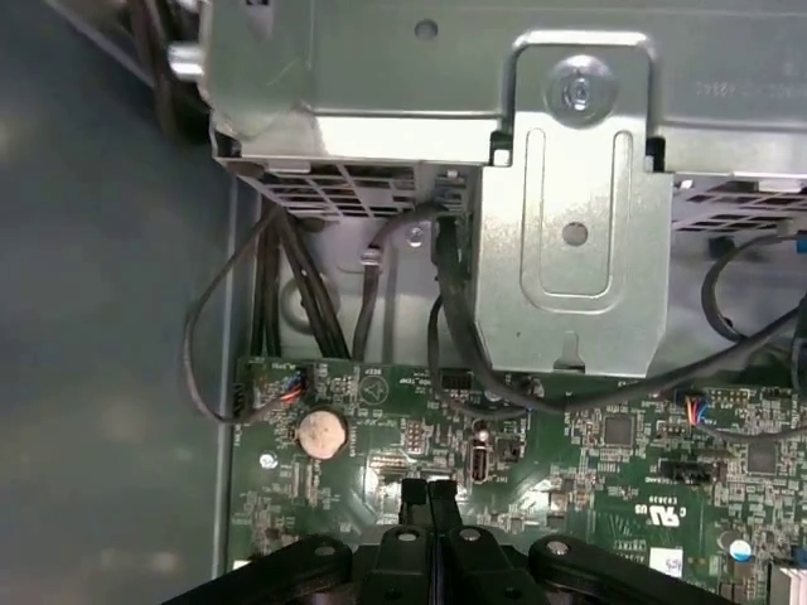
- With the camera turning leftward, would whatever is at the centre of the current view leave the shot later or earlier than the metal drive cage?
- Later.
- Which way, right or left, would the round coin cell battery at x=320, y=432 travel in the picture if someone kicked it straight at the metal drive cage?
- Right.
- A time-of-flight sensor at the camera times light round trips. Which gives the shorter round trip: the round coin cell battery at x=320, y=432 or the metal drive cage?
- The metal drive cage.
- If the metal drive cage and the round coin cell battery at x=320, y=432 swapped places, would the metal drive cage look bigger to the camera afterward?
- No.
